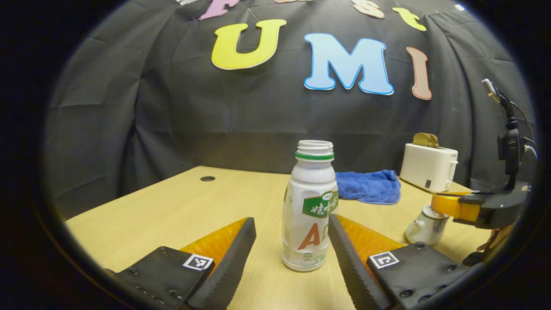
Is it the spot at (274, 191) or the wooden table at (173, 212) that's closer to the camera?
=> The wooden table at (173, 212)
